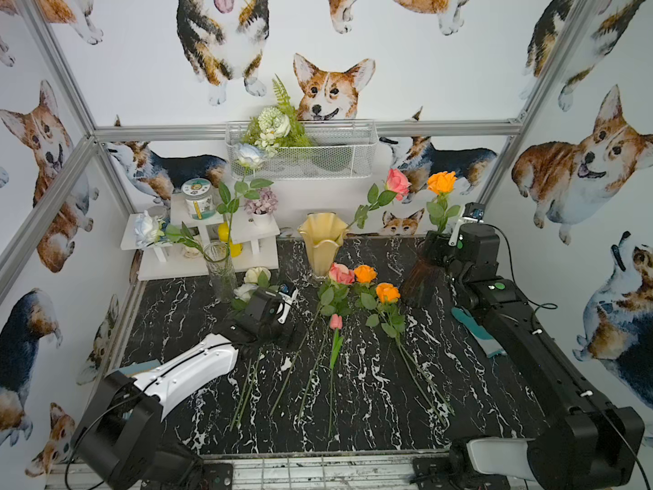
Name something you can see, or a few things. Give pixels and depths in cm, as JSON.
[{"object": "green fern white flower bouquet", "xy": [277, 126], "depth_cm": 79.0}, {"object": "yellow fluted vase", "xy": [323, 234], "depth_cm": 103.2}, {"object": "clear jar green lid", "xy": [200, 203], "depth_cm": 93.1}, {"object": "clear ribbed glass vase", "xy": [221, 270], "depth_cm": 96.9}, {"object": "pink tulip", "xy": [336, 321], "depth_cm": 98.8}]
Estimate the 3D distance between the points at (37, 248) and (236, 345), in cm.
50.2
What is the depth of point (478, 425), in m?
0.826
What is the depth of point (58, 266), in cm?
80.2
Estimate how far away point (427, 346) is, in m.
0.966
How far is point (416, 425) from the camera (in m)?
0.830
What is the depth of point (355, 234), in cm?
128.8
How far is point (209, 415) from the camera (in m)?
0.849
